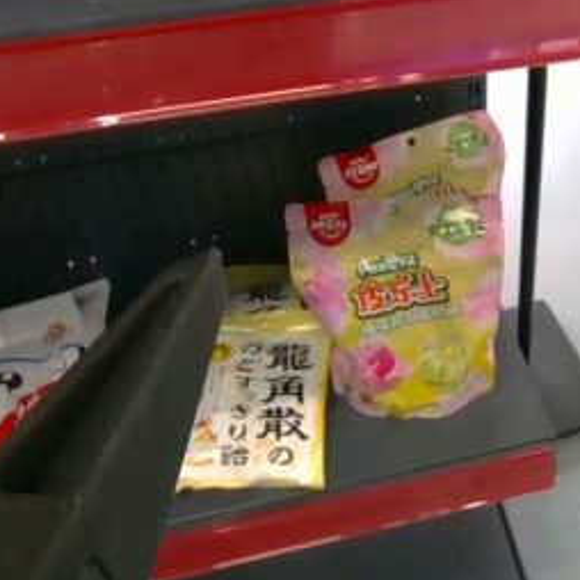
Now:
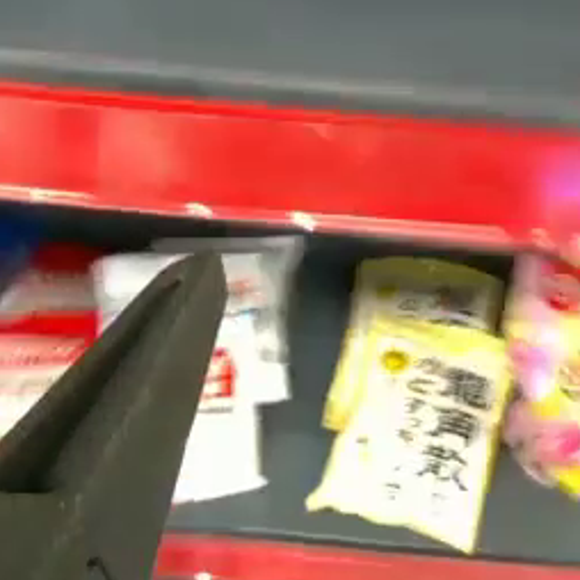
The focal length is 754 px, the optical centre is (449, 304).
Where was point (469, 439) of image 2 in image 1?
[302, 396]
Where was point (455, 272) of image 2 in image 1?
[262, 271]
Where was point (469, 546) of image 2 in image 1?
[321, 484]
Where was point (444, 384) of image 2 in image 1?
[270, 359]
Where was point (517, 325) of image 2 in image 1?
[301, 271]
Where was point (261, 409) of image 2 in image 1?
hidden
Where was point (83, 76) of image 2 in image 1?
out of view
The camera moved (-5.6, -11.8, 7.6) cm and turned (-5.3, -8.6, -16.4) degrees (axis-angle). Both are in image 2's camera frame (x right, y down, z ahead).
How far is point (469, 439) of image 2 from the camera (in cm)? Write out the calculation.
In image 1: (302, 396)
Lens distortion: small
Corrected for the turn = (302, 396) rotated by (5.3, 8.6, 16.4) degrees = (406, 297)
Disparity in y = 297 − 439 = -142 px
Pixels from centre = 297 − 304 = -7 px
Depth = (focal length × move down − pixels from centre × move ahead) ÷ disparity = (754 × (-11.8) − (-7) × 7.6) ÷ (-142) = (-8897.2 − (-53.2)) ÷ (-142) = -8844 ÷ (-142) = 62.3 cm
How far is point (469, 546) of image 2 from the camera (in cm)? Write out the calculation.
In image 1: (321, 484)
Lens distortion: small
Corrected for the turn = (321, 484) rotated by (5.3, 8.6, 16.4) degrees = (401, 384)
Disparity in y = 384 − 546 = -162 px
Pixels from centre = 384 − 304 = 80 px
Depth = (focal length × move down − pixels from centre × move ahead) ÷ disparity = (754 × (-11.8) − 80 × 7.6) ÷ (-162) = (-8897.2 − 608) ÷ (-162) = -9505.2 ÷ (-162) = 58.7 cm
